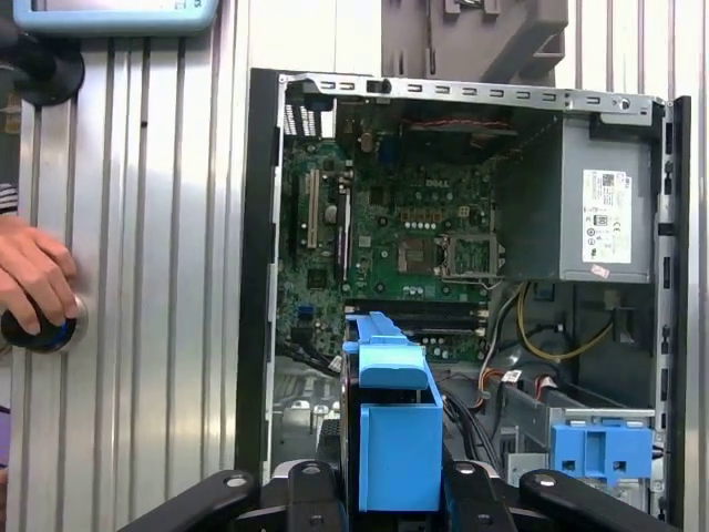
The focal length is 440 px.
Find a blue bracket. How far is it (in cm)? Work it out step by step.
Location: (612, 453)
Opposite edges: (550, 453), (651, 453)
Size in the image = 651 − 550 = 101 px
Real size ≈ 8.3 cm
Distance from the camera = focal length × real size / size in the image = 440 × 8.3 / 101 = 36.2 cm
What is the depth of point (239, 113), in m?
0.514
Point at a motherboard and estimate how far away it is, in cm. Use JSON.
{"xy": [394, 241], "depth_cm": 49.8}
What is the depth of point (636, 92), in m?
0.540
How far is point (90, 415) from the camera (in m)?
0.495
